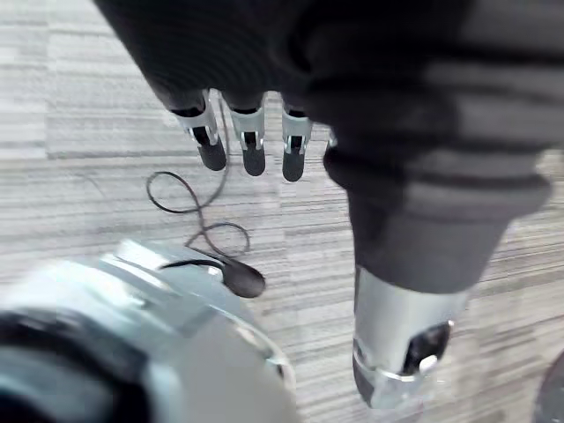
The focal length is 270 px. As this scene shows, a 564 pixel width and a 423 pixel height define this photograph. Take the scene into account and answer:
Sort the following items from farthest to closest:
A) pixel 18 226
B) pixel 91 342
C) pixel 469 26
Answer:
pixel 18 226 > pixel 91 342 > pixel 469 26

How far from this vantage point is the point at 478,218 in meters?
0.05

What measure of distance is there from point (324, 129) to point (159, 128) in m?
0.36

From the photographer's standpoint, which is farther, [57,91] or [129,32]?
[57,91]

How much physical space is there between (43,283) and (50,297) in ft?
0.06

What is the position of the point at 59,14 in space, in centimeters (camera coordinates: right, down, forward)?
(-46.1, -41.6, 53.0)

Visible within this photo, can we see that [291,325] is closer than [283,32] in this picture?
No

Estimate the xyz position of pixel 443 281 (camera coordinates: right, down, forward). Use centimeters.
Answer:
(3.5, 1.4, 6.0)

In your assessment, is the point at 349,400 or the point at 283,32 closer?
the point at 283,32

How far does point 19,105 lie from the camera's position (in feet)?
1.62

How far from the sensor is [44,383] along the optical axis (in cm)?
10.0

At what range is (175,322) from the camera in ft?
0.48

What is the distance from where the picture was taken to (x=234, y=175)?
576 mm

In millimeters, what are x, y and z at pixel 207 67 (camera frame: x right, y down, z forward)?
(-21, -39, 69)

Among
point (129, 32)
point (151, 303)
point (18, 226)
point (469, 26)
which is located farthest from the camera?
point (18, 226)

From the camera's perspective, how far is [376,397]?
0.277 feet

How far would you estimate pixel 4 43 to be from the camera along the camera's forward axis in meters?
0.50

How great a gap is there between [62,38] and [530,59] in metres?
0.77

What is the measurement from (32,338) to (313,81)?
0.14 m

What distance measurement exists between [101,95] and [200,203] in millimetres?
283

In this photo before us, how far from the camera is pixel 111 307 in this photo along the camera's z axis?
0.13 meters

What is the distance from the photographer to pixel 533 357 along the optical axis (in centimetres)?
70.4
